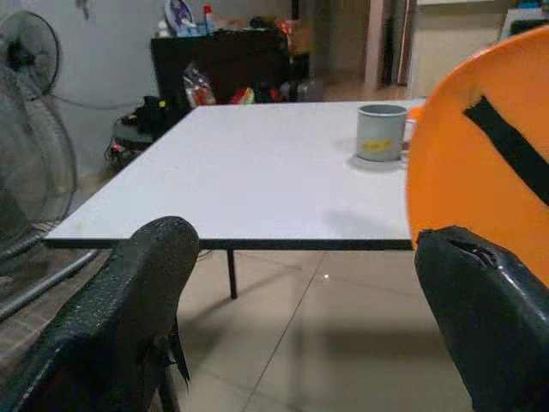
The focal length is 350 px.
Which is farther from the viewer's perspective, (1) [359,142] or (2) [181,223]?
(1) [359,142]

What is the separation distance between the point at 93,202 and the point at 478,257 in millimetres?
537

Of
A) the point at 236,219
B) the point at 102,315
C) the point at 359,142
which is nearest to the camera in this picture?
the point at 102,315

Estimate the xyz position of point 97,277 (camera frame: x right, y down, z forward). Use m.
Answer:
(-0.036, 0.014, 0.068)

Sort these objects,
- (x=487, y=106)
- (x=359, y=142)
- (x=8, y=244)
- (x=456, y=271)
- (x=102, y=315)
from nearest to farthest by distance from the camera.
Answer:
(x=102, y=315), (x=456, y=271), (x=487, y=106), (x=359, y=142), (x=8, y=244)

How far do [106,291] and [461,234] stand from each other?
79mm

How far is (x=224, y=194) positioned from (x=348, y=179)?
19.0cm

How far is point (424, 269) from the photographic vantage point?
0.096 meters

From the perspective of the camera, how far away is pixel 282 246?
408 millimetres

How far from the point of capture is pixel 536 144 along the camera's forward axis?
0.228 m

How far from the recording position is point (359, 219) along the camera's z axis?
443mm

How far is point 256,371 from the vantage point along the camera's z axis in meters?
0.966

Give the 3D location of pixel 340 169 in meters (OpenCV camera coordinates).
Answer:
(0.100, -0.063, 0.578)

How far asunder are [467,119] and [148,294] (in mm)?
258

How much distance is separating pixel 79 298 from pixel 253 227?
366 millimetres

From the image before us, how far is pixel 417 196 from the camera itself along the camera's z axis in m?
0.287

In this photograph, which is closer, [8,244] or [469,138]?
[469,138]

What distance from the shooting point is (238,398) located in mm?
903

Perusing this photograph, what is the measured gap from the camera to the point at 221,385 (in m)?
0.937

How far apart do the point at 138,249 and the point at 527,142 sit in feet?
0.833

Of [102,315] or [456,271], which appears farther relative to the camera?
[456,271]

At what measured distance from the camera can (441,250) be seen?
0.087 meters

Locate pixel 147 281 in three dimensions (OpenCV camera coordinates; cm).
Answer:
(-2.6, 1.5, 6.9)
